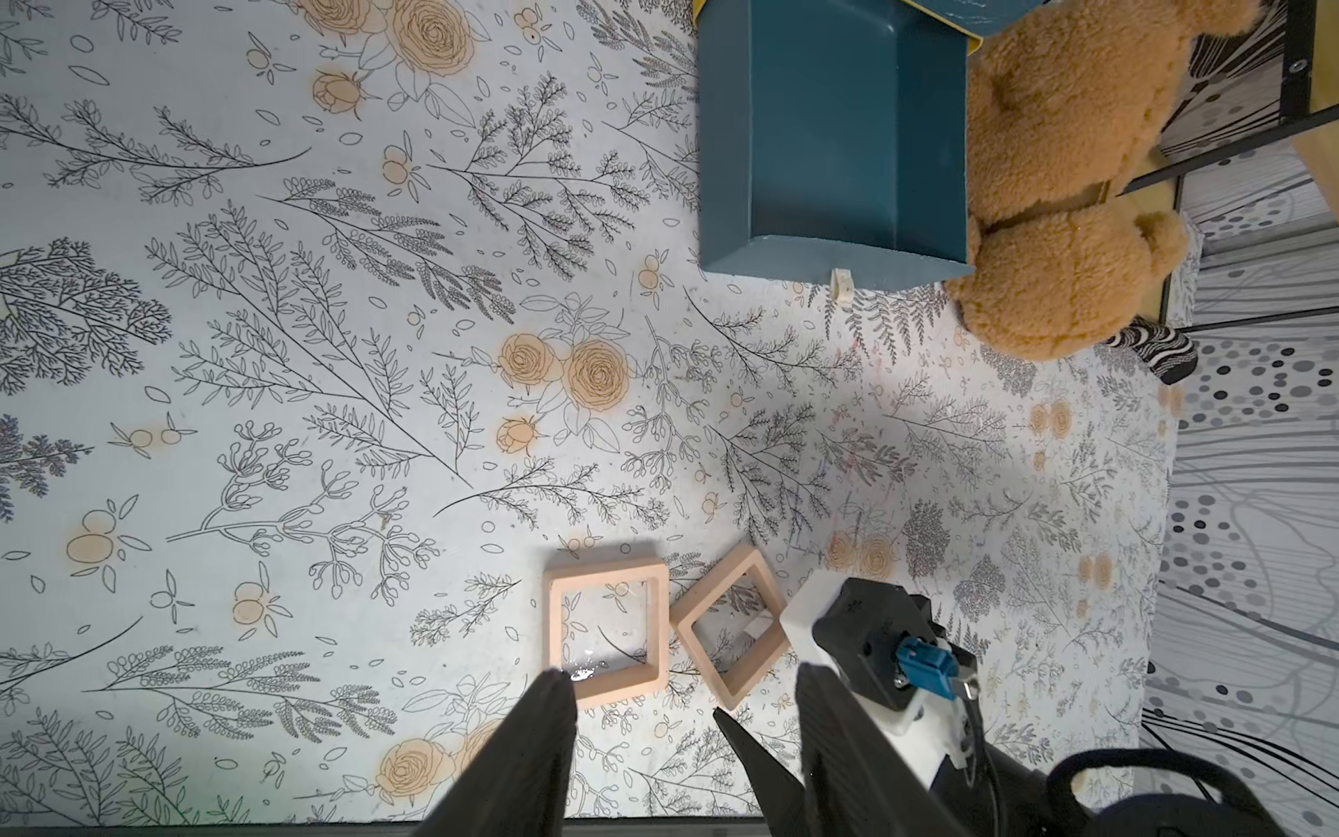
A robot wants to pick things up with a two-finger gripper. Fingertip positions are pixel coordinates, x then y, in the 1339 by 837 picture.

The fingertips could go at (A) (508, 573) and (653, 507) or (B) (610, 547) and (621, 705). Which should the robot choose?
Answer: B

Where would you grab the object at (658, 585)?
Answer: [[529, 652], [672, 584]]

